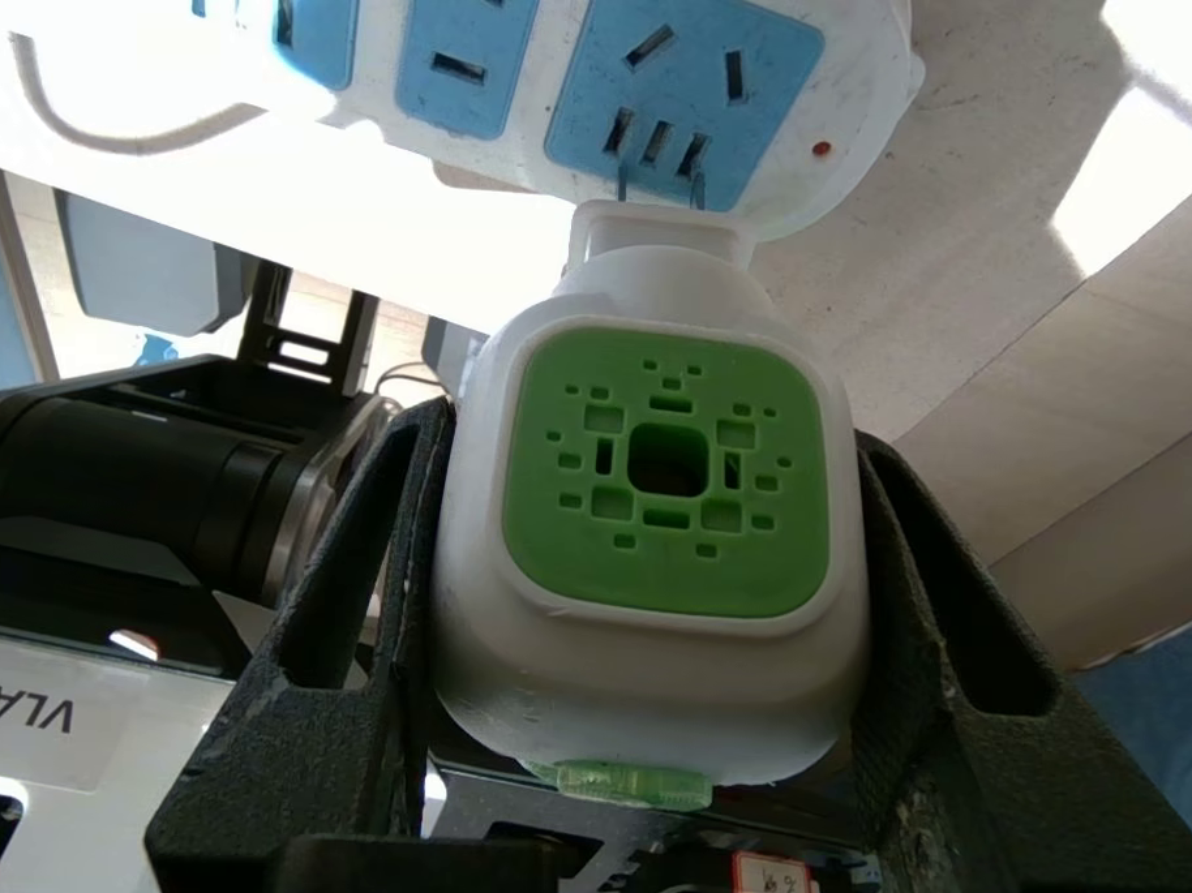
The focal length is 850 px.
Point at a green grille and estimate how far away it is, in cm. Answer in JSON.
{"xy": [667, 458], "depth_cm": 10.7}
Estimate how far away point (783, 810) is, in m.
0.398
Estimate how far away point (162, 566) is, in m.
0.393
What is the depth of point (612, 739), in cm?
9.8
